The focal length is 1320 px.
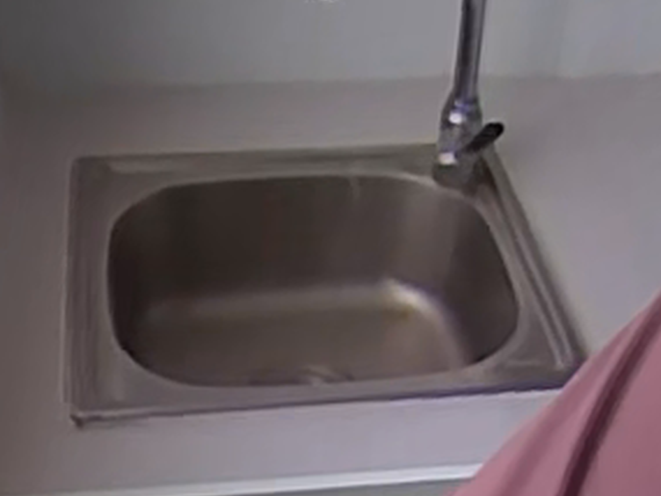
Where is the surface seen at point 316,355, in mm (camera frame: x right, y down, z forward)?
(-14, 110, 1341)

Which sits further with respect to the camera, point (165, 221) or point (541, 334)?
point (165, 221)

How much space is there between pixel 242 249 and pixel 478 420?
0.357m

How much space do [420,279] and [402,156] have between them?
0.139 metres

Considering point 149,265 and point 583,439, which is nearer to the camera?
point 583,439

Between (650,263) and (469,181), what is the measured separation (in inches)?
13.53

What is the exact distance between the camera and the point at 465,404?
41.54 inches

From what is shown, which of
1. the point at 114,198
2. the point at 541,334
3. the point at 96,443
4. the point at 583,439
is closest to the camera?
the point at 583,439

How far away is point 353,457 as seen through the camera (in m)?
1.023

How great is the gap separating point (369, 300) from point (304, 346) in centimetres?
8.1

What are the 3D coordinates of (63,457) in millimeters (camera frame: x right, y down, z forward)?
(-195, 154, 971)

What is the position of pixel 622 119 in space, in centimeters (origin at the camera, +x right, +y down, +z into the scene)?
(33.1, -14.6, 148.5)

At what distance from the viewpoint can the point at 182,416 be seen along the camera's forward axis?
39.52 inches

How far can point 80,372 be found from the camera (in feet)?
3.372

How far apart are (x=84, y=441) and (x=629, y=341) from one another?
2.313ft

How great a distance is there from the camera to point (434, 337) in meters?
1.357

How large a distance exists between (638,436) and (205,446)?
67.8 cm

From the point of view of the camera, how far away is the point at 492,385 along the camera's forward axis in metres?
1.066

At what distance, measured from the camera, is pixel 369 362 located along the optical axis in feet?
4.414

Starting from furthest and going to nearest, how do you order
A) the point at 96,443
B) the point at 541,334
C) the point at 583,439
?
the point at 541,334 → the point at 96,443 → the point at 583,439

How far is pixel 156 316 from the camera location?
1.285m

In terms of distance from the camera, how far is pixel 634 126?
1489mm
